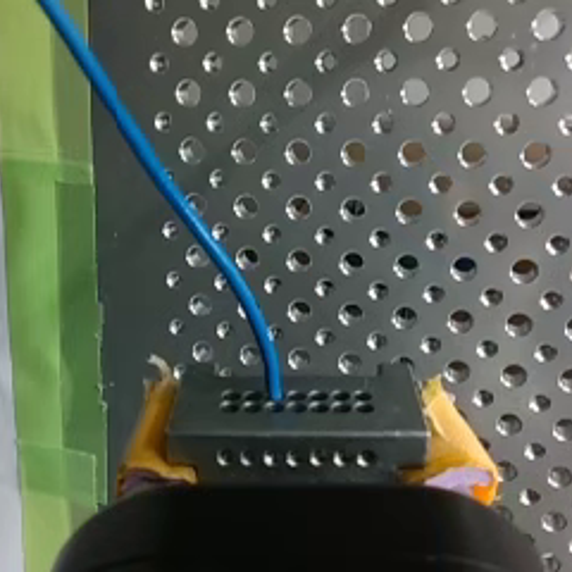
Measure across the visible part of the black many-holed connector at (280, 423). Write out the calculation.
Physical size ≈ 4.0 cm
Edges: (172, 422), (425, 425)
Size in the image = √((425 - 172)² + (425 - 422)²) = 253 px
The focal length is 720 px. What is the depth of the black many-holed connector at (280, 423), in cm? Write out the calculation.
Depth = focal length · physical size / size in the image = 720 · 4.0 / 253 = 11.4 cm
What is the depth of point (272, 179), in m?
0.26
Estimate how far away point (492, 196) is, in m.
0.25
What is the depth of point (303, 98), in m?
0.25
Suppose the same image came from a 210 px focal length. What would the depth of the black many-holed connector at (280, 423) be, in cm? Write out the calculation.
Depth = focal length · physical size / size in the image = 210 · 4.0 / 253 = 3.3 cm
